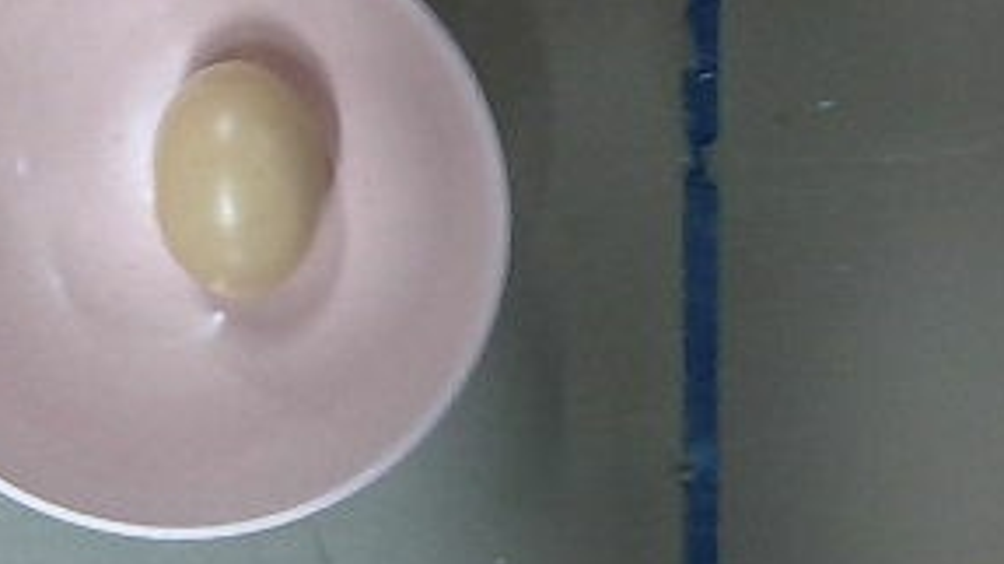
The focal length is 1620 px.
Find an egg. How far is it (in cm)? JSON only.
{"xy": [243, 155], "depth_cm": 39.0}
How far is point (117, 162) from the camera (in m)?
0.419
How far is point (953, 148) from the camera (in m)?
0.433
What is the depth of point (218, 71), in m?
0.399
